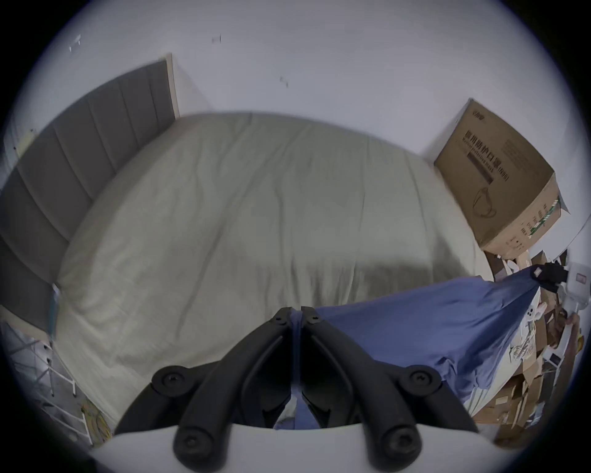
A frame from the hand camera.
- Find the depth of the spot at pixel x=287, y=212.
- 37.0 cm.
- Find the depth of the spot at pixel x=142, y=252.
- 27.0 cm.
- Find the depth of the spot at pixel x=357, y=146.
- 61.2 cm.
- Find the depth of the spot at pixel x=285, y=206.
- 37.9 cm.
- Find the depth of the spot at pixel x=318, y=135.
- 60.7 cm.
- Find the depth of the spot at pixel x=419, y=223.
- 42.9 cm.
